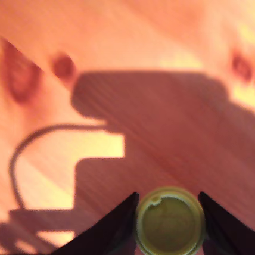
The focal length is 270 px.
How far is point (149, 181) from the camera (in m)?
0.158
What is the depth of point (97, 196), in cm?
15.8
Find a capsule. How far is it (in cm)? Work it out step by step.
Pixel: (167, 225)
Opposite edges: (135, 226), (205, 226)
Apparent size = 205 - 135 = 70 px
Actual size ~ 2.9 cm
Depth = focal length * actual size / apparent size = 270 * 2.9 / 70 = 11.2 cm
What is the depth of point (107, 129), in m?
0.160
